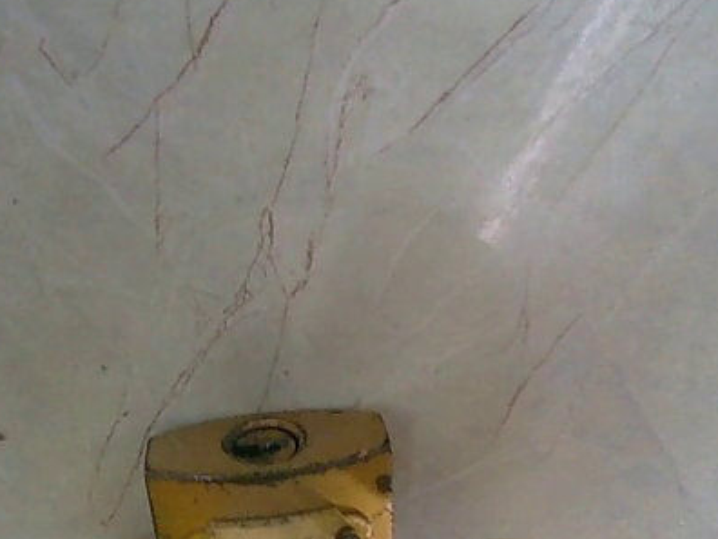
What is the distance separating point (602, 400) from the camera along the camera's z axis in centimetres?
10.0

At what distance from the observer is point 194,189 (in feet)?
0.259

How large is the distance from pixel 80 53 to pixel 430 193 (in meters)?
0.041

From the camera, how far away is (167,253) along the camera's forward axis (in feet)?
0.265

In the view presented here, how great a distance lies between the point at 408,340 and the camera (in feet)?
0.298

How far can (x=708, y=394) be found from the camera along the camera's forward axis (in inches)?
4.04

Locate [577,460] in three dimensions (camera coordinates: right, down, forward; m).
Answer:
(0.031, 0.027, 0.103)

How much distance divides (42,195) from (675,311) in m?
0.080

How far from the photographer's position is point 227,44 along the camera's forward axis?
7.4 centimetres

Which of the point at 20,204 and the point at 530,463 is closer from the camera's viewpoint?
the point at 20,204

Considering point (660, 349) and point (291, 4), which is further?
point (660, 349)

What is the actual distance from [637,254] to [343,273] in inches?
1.48

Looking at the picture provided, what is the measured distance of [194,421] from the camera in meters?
0.090

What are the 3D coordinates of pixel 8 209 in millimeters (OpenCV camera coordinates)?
(-38, -7, 76)

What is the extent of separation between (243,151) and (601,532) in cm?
7.9

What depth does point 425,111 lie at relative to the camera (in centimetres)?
8.0
